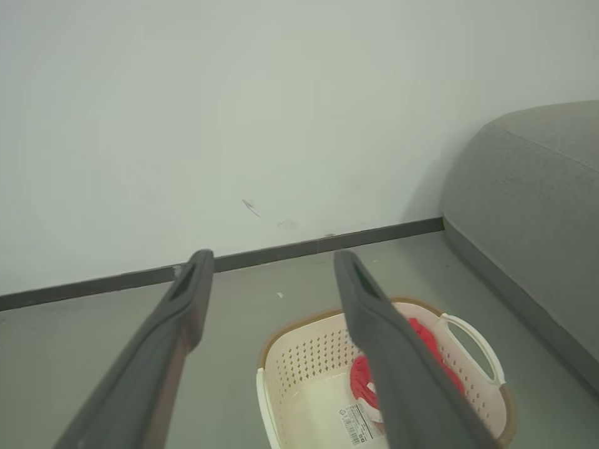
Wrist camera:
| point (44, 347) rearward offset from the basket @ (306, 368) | 8 centimeters |
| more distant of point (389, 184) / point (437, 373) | point (389, 184) |
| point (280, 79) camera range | 54 centimeters |
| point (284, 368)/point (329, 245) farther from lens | point (329, 245) |
